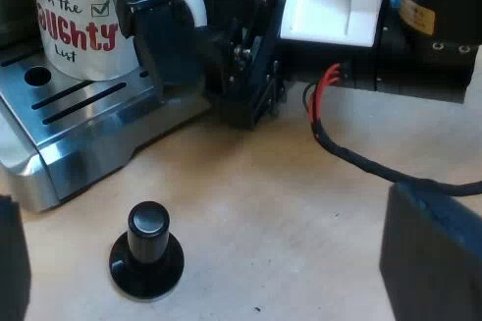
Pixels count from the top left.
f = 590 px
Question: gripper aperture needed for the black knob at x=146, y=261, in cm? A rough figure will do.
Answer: Somewhere near 5 cm.

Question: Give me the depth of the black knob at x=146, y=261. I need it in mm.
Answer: Somewhere near 374 mm.

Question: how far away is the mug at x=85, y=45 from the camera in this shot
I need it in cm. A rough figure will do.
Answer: The depth is 40 cm.

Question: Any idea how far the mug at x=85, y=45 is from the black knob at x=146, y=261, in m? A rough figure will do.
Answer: My estimate is 0.15 m.

